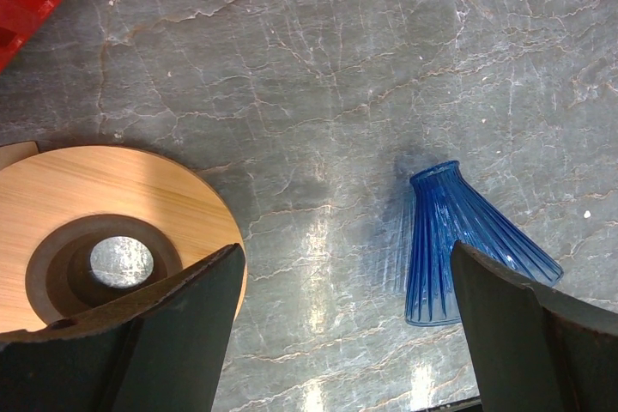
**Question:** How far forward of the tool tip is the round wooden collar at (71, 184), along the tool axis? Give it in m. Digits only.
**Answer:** 0.025

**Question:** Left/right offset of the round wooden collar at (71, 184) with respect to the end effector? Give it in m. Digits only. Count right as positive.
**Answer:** -0.116

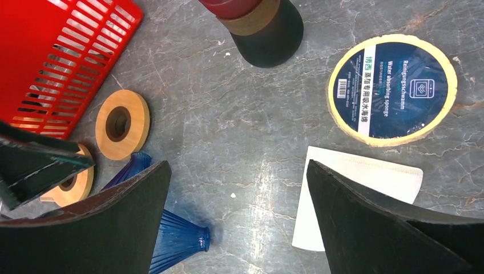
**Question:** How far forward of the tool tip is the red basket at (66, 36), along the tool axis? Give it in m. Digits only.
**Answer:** 0.275

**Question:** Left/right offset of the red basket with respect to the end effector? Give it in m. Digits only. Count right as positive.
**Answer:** -0.262

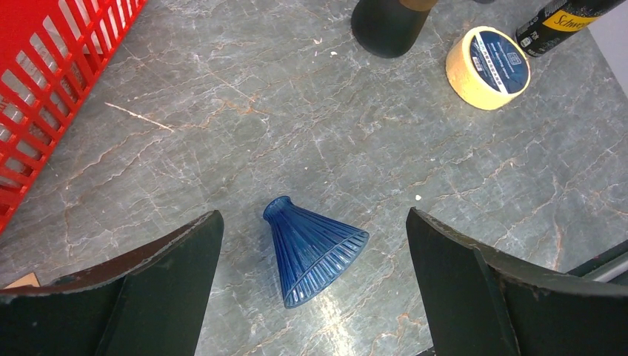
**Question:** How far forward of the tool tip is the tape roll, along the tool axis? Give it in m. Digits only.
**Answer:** 0.288

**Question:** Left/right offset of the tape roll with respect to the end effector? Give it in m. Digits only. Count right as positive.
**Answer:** 0.219

